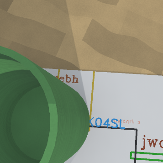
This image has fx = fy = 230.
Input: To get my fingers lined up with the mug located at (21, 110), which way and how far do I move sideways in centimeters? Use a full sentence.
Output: The arm's lateral step to align the jaws with the mug located at (21, 110) is 5.4 cm left.
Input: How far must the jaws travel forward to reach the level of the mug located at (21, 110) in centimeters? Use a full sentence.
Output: Ignoring sideways offset, the mug located at (21, 110) is ahead of the fingertips along the approach axis by 6.7 cm.
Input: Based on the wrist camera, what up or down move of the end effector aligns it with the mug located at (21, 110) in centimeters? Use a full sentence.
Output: On the wrist cam picture, the mug located at (21, 110) is away from where the fingers aim, vertically, by 4.5 cm down.
